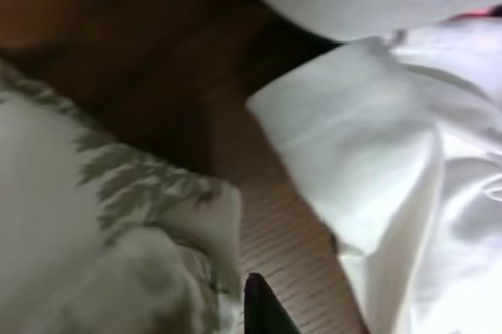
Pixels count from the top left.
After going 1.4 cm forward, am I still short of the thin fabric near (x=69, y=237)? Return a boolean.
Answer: true
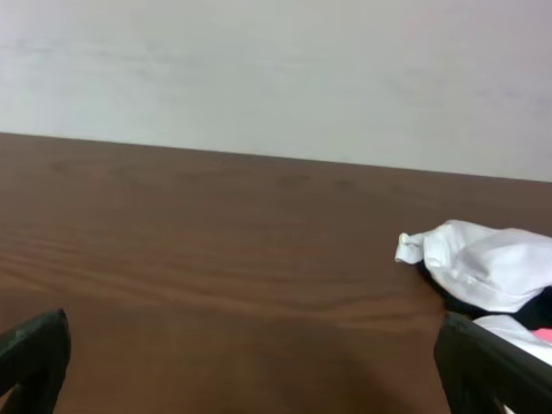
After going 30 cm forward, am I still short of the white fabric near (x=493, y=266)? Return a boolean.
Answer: false
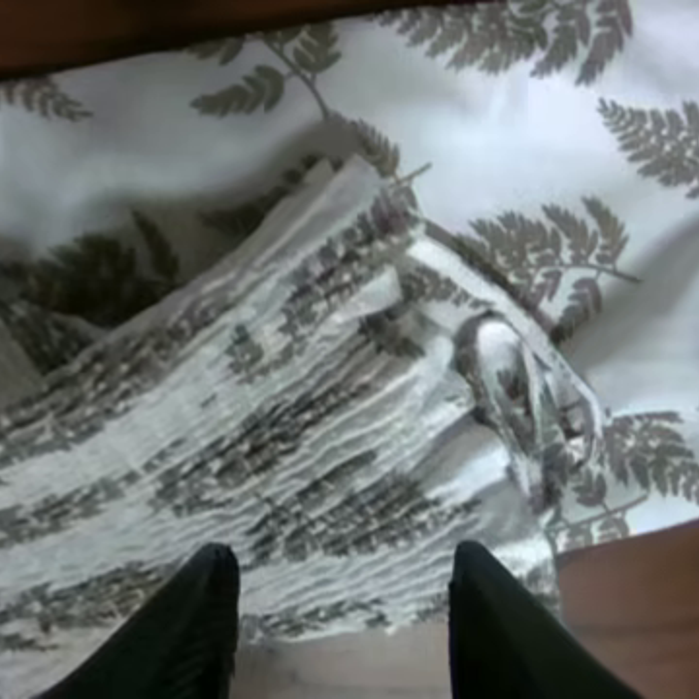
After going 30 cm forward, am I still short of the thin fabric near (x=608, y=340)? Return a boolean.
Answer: false
